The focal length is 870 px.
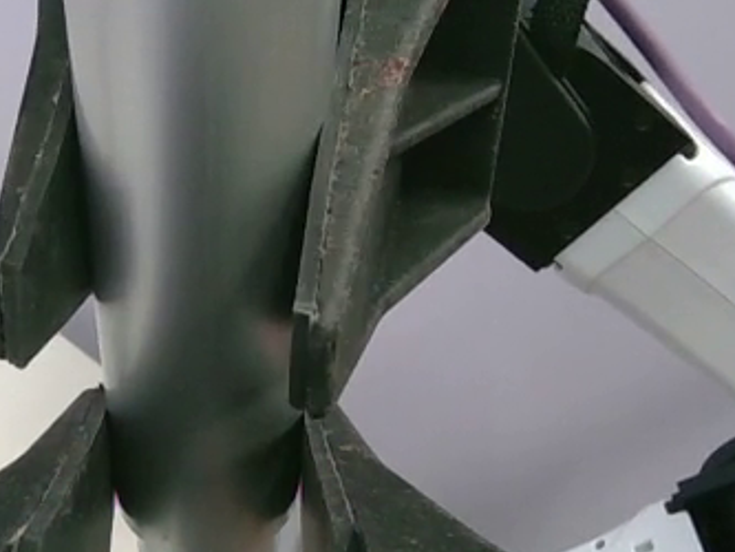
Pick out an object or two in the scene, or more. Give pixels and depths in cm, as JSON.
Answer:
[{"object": "grey barrel", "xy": [201, 208], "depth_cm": 9.9}]

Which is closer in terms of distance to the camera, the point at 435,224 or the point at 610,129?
the point at 435,224

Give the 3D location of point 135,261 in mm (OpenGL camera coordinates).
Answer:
(-29, 2, -104)

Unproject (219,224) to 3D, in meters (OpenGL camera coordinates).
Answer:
(-0.018, 0.006, -0.101)

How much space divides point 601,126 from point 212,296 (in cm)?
17.1

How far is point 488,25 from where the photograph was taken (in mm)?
147

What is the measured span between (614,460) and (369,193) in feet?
2.258

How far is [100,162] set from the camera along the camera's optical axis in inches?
3.92

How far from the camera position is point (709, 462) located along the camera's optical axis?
421mm

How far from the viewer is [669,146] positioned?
257 mm

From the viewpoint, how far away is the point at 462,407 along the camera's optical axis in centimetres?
73.7

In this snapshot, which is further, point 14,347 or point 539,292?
point 539,292

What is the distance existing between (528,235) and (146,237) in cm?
18.0

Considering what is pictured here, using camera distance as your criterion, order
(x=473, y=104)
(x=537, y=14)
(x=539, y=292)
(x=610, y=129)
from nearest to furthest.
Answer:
(x=473, y=104) → (x=537, y=14) → (x=610, y=129) → (x=539, y=292)

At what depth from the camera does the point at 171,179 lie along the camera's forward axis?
9.7 cm

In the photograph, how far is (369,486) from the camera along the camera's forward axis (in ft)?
0.328

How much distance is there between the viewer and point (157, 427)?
0.117m

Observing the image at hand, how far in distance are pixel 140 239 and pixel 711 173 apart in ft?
0.693
